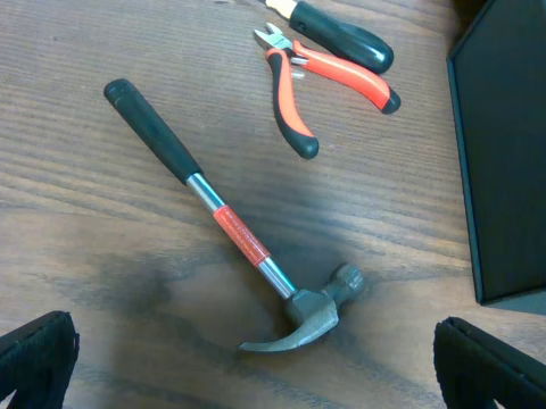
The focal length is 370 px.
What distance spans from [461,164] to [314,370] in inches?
6.00

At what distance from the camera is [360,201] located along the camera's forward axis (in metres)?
0.21

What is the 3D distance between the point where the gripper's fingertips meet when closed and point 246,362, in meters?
0.08

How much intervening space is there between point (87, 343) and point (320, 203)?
135mm

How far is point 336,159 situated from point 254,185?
0.05m

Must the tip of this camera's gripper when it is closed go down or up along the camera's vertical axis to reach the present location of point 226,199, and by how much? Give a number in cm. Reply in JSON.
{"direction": "up", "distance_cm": 3.7}

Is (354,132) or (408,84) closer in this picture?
(354,132)

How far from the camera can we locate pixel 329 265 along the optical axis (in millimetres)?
192

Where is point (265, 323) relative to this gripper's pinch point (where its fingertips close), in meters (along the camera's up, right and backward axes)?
(-0.023, 0.001, -0.081)

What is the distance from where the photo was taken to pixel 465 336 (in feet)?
0.28

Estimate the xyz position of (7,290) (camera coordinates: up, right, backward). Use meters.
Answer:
(-0.040, -0.125, -0.167)

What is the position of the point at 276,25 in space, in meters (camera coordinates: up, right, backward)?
(0.128, 0.002, -0.263)

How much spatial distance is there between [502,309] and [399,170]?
0.298 ft

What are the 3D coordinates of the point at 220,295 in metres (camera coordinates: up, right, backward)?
(-0.045, -0.026, -0.179)

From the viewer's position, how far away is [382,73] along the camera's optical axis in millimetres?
256

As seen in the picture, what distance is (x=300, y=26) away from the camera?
257 mm

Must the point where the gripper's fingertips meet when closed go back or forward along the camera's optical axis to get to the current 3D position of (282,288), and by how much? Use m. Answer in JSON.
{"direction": "forward", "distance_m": 0.079}

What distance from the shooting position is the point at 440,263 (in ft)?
0.66

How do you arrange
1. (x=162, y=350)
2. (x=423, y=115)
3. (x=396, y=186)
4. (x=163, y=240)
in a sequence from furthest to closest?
(x=423, y=115) > (x=396, y=186) > (x=163, y=240) > (x=162, y=350)

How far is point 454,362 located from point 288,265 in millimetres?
108

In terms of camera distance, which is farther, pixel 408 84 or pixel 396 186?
pixel 408 84

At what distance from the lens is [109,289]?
0.17 meters

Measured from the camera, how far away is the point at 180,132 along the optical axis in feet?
0.71

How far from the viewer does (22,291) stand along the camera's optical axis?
16.8cm

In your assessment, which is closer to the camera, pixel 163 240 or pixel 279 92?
pixel 163 240

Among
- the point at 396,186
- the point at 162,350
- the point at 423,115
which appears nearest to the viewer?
the point at 162,350
